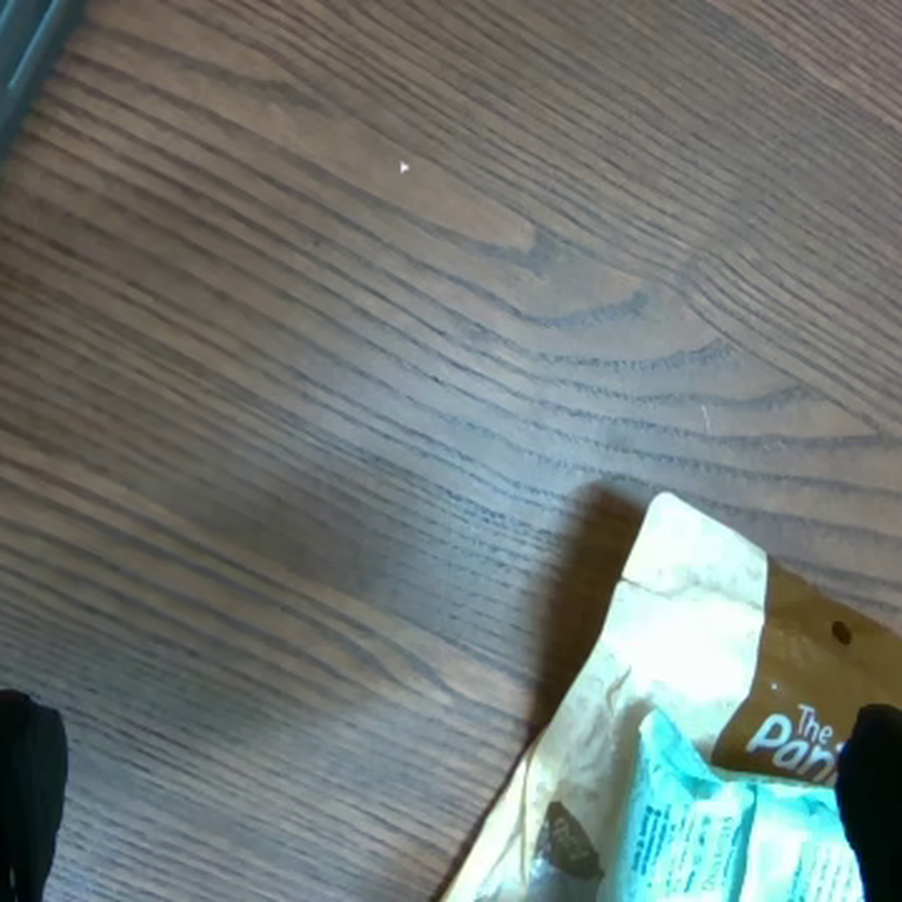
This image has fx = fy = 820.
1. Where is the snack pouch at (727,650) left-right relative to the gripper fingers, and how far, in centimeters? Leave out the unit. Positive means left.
-7.7
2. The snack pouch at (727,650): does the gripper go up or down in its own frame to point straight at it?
down
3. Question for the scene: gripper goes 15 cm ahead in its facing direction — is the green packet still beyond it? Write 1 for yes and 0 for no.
0
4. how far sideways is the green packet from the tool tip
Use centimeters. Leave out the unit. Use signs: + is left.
-7.1
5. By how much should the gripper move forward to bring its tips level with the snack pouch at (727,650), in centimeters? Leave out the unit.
10.2
